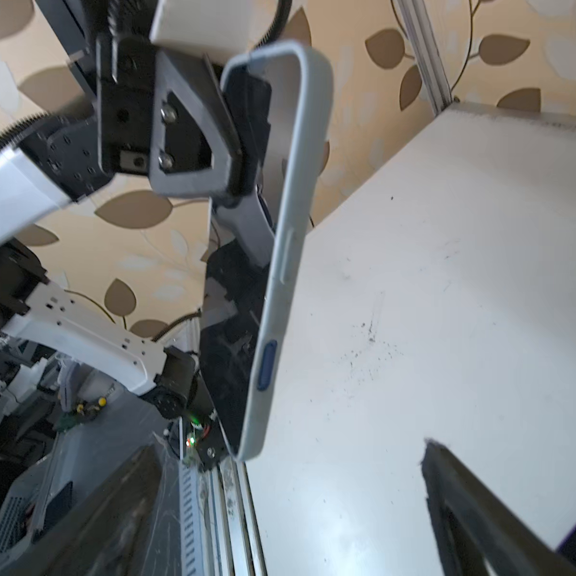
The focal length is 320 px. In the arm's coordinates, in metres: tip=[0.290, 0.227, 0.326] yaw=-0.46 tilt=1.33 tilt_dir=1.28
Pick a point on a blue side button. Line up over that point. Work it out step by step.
Blue side button: at (266, 373)
Going straight down, the gripper lands: below the image
Offset right in the image ≈ -0.020 m
Offset up in the image ≈ 0.043 m
Image right, in the arm's axes = (cos(yaw), sin(yaw)) = (cos(-0.46), sin(-0.46)) = (0.896, -0.444)
Image up, in the arm's axes = (-sin(yaw), cos(yaw)) = (0.444, 0.896)
Move = offset right * image right + offset up * image up = -0.020 * (0.896, -0.444) + 0.043 * (0.444, 0.896) = (0.001, 0.047) m
New position = tip + move = (0.290, 0.227) + (0.001, 0.047) = (0.291, 0.274) m
Length of the move = sqrt(0.001^2 + 0.047^2) = 0.047 m
Lined up already (within 0.02 m)? 0.047 >= 0.02, so no
